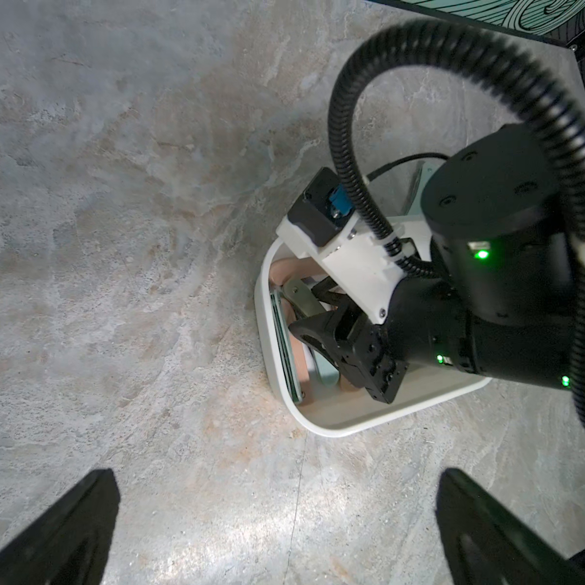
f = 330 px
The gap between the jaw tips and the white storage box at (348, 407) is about 21 cm.
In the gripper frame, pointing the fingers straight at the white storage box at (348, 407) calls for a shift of 7 cm right and 13 cm down.
